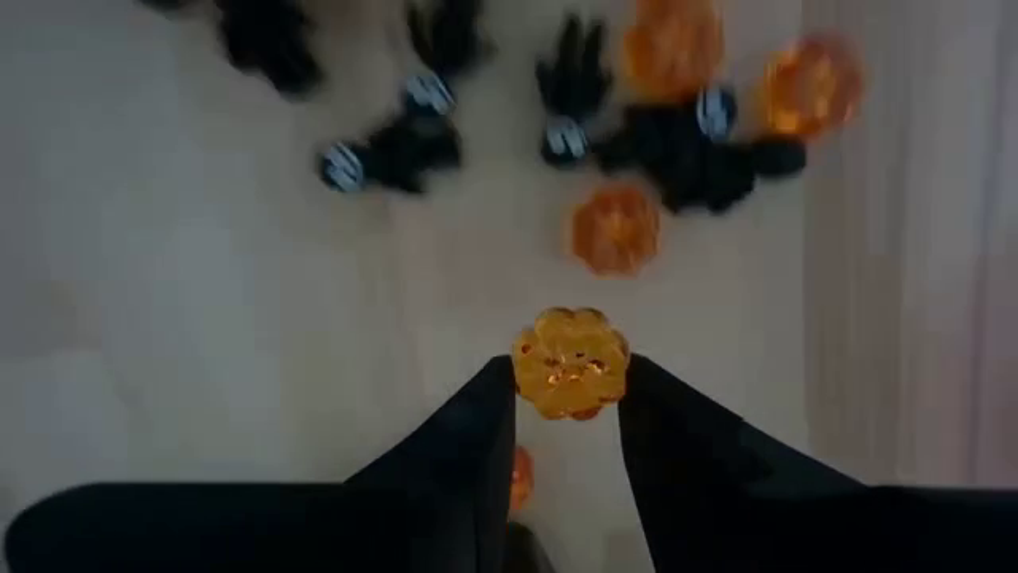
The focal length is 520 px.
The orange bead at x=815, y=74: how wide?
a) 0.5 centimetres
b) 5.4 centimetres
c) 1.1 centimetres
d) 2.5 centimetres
d)
